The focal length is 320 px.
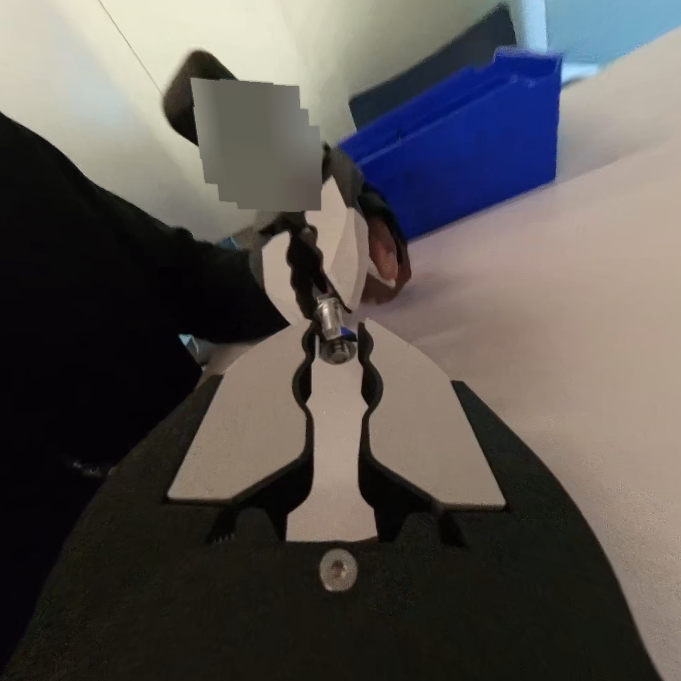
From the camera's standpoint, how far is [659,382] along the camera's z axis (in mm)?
156

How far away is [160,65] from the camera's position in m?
1.068

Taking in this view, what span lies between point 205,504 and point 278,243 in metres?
0.174

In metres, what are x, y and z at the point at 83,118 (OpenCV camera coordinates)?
(-0.923, -0.799, 1.164)

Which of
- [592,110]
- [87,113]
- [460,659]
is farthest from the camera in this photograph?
[87,113]

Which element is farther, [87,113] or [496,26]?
[87,113]

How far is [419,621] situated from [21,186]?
0.387m

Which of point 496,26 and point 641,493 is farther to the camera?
point 496,26

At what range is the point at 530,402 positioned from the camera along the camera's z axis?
178 mm

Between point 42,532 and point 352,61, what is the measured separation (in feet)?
4.437

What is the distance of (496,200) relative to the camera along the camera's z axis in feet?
1.121

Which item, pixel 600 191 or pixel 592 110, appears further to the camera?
pixel 592 110

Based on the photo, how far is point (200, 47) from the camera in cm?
103.6

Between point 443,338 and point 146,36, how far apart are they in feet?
4.626

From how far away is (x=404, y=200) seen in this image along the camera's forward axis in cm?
34.7

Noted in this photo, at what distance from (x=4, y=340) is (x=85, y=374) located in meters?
0.057

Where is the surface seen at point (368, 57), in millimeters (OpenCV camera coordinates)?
(94, -908, 1046)

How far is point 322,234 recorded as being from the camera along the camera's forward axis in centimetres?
17.4

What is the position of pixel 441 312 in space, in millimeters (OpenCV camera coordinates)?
(83, -23, 265)

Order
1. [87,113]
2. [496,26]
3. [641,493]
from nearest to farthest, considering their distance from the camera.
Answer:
[641,493]
[496,26]
[87,113]

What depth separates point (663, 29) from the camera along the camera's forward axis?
576 millimetres

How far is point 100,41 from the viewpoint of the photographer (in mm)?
1026

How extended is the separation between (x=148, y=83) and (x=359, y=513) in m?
1.487
